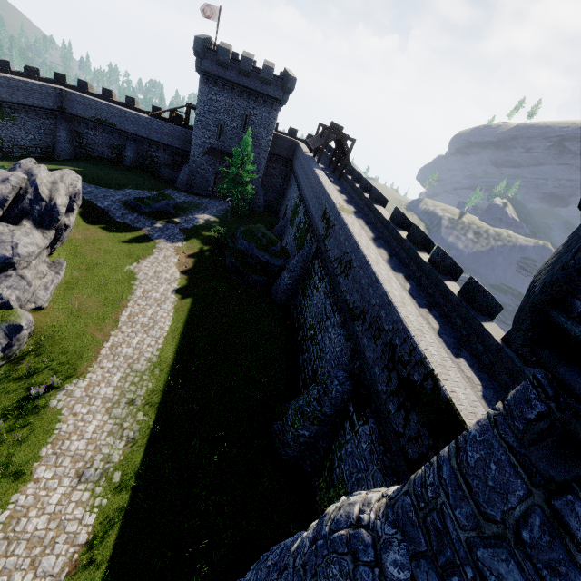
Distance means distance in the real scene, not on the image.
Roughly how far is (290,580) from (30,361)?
52.2ft

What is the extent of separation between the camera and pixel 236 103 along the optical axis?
118 ft

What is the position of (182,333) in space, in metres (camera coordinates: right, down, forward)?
(-7.27, 2.92, 19.64)

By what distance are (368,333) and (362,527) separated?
24.0 feet

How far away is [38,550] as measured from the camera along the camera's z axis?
9.81 meters

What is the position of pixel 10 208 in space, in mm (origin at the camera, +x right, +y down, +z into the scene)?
(-16510, -4843, 17125)

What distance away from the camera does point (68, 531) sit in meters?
10.4

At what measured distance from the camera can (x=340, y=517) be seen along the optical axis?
17.9 feet

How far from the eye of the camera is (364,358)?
11.5 m

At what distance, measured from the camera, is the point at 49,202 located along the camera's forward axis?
59.4 ft

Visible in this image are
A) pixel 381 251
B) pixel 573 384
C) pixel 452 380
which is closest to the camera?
pixel 573 384

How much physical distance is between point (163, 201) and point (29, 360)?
21.4 meters

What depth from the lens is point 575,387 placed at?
8.21 feet

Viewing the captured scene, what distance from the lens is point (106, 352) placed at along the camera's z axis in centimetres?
1656

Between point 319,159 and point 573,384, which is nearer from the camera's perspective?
point 573,384

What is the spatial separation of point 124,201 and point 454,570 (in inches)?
1427

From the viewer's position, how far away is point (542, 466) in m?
2.80

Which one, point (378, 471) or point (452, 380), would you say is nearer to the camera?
point (452, 380)

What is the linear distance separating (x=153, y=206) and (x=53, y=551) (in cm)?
2846

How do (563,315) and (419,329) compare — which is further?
(419,329)

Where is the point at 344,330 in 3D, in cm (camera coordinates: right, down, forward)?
(278, 208, 1495)

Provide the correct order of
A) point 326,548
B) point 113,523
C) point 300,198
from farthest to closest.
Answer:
point 300,198 → point 113,523 → point 326,548

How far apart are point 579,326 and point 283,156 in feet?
145
